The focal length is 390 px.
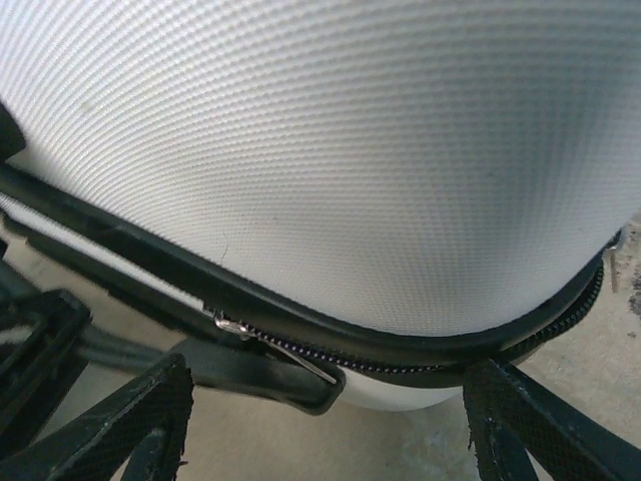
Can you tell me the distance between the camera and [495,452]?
0.261 ft

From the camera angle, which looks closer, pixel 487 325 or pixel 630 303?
pixel 487 325

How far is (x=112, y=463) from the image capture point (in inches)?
2.46

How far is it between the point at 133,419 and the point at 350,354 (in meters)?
0.046

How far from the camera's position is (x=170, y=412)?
8.3cm

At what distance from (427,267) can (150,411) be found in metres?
0.059

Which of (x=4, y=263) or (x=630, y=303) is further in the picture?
(x=630, y=303)

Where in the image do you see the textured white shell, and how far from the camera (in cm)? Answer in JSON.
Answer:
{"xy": [351, 150], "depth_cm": 6.0}

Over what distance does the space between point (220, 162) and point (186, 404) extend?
5.9 cm

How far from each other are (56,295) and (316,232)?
0.382 ft

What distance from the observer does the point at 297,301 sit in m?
0.091

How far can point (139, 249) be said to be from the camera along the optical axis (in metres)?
0.095

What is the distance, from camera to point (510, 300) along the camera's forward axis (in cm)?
8.1

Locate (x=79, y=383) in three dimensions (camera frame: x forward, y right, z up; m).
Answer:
(0.193, -0.120, -0.072)

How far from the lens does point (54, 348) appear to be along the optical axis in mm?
125

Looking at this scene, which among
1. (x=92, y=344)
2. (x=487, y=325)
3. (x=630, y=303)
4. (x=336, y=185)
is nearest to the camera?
(x=336, y=185)

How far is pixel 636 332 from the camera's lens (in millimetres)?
202

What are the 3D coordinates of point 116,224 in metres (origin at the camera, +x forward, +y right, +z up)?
(0.094, -0.049, 0.003)
